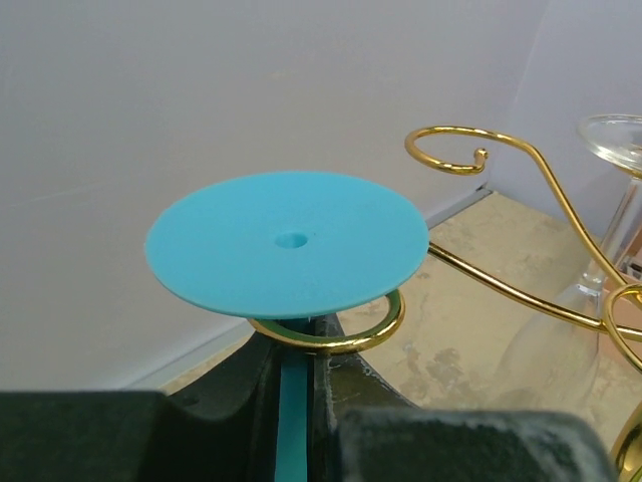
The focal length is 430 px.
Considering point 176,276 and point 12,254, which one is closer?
point 176,276

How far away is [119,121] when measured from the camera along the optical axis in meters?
0.327

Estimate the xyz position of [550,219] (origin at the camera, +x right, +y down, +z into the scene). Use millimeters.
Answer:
(475, -45, 878)

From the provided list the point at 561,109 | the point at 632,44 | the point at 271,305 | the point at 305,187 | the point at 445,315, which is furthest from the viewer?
the point at 561,109

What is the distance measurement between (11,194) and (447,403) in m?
0.449

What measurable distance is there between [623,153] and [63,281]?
388mm

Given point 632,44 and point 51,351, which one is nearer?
point 51,351

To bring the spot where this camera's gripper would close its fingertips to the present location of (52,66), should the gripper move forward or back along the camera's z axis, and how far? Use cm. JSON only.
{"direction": "forward", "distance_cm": 13.1}

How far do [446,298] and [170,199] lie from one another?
0.415 meters

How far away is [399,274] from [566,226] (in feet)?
2.967

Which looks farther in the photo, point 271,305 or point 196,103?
point 196,103

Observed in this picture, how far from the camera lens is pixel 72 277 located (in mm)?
358

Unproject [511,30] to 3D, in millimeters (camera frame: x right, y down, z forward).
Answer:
(333, -368, 745)

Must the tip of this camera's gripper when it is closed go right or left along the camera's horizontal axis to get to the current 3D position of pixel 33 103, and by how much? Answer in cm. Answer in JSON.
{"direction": "left", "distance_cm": 18.2}

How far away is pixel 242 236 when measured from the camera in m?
0.113

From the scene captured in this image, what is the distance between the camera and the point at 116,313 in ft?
1.339

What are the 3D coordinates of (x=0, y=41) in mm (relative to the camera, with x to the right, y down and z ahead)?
(-188, -117, 255)

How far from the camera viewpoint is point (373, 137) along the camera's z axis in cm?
58.3

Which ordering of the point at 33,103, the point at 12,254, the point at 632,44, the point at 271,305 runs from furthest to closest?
the point at 632,44 > the point at 12,254 > the point at 33,103 > the point at 271,305

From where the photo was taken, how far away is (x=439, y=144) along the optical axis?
743 millimetres

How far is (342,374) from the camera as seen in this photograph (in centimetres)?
9.1

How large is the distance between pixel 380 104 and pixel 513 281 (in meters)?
0.355

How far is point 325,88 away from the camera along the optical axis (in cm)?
47.1

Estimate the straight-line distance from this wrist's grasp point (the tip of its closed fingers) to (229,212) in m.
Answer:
0.048

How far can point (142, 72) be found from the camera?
323mm

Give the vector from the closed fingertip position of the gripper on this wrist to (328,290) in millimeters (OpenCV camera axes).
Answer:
(6, -15, -52)

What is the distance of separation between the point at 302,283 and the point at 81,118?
0.283 metres
